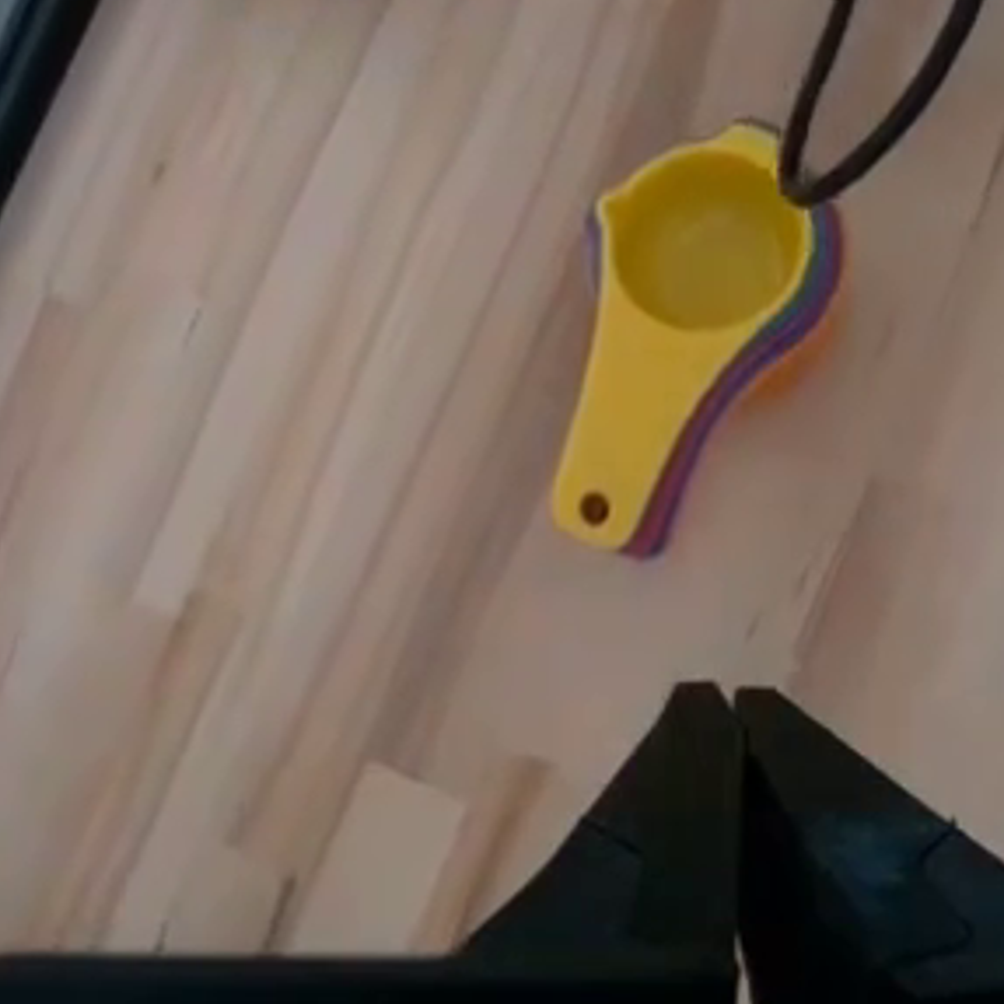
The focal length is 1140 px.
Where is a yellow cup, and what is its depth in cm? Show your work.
Pixel: (718, 264)
Opposite edges: (680, 501), (732, 127)
Apparent size = √((732 − 680)² + (501 − 127)²) = 378 px
Actual size ≈ 12.0 cm
Distance from the camera = focal length × actual size ÷ apparent size = 1140 × 12.0 ÷ 378 = 36.2 cm
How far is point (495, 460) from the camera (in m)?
0.429
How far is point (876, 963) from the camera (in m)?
0.063
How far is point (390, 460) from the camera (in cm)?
43.6
